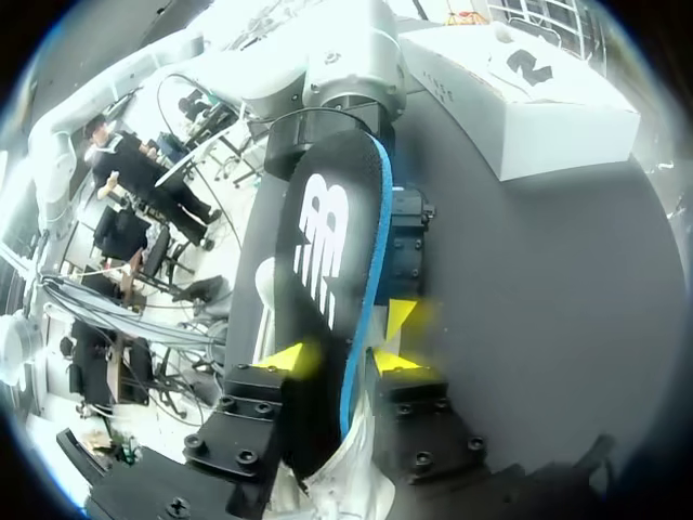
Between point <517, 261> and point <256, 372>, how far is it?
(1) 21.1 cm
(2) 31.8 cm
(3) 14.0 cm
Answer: 1
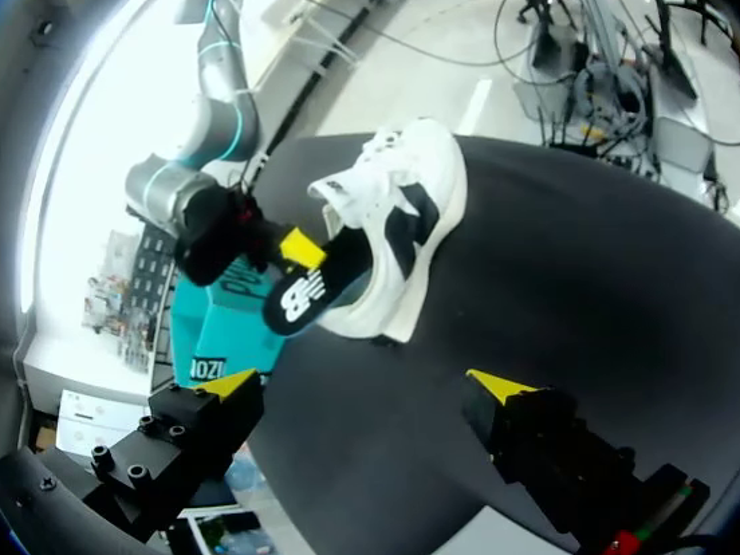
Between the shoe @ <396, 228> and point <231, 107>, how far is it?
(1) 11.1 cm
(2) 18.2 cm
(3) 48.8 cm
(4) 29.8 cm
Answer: 4
